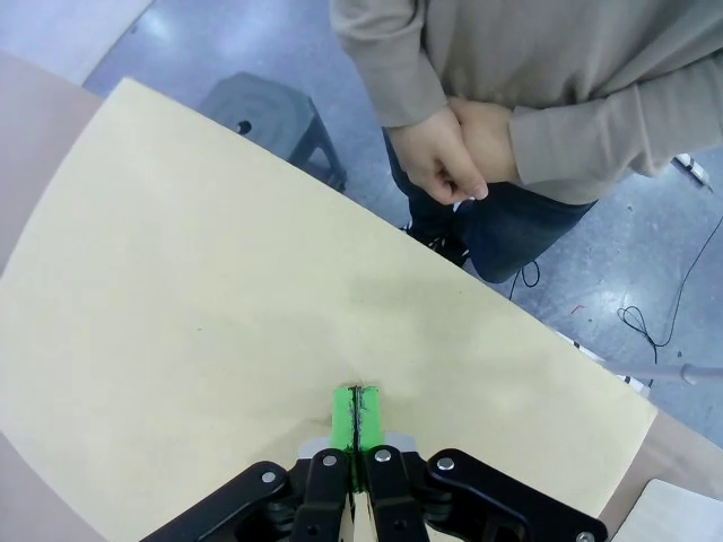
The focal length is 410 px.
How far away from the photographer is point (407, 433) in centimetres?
15.4

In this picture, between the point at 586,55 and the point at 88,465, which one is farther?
the point at 586,55

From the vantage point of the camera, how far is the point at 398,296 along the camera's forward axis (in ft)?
0.505

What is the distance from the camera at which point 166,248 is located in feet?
0.546

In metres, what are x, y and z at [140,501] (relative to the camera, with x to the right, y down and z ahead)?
(-0.104, 0.105, 0.154)

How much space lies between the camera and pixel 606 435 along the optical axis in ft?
0.521

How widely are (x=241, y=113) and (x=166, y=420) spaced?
800 millimetres

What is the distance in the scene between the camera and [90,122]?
0.570ft

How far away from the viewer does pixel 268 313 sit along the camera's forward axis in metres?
0.165

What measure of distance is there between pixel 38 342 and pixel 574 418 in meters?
0.261

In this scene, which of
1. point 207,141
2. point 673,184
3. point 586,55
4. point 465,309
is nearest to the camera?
point 465,309

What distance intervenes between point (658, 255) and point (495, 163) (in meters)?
1.234

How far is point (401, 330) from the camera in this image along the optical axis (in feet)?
0.509

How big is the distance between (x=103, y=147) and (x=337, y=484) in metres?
0.189

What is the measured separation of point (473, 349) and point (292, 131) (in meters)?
0.764

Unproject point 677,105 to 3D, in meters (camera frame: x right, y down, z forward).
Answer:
(0.236, -0.130, 0.222)

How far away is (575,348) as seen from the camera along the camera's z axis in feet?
0.538

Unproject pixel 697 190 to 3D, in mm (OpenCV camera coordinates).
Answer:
(1315, -349, 1198)

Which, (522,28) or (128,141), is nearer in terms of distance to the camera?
(128,141)

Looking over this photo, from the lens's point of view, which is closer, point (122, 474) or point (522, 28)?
point (122, 474)

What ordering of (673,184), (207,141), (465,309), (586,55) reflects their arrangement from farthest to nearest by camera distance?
(673,184) > (586,55) > (207,141) > (465,309)

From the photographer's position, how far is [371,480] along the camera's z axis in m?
0.092

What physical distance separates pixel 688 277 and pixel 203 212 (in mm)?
1589
